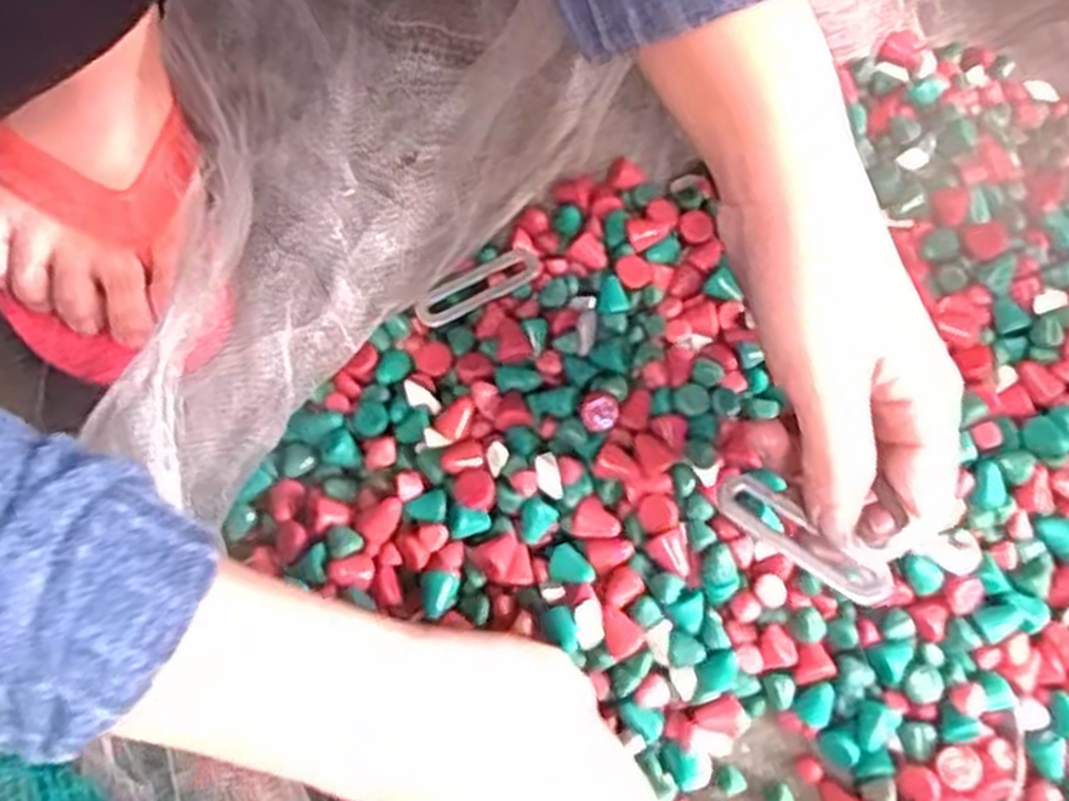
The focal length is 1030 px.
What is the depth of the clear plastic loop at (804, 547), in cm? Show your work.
Edges: (719, 483), (890, 596)
Real span ≈ 6.1 cm
Span in pixels = √((890 - 719)² + (596 - 483)²) = 205 px
Depth = focal length × real span / span in pixels = 1030 × 6.1 / 205 = 30.6 cm
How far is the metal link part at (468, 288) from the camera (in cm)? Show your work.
Edges: (415, 315), (538, 259)
Real span ≈ 5.7 cm
Span in pixels = √((538 - 415)² + (315 - 259)²) = 135 px
Depth = focal length × real span / span in pixels = 1030 × 5.7 / 135 = 43.5 cm
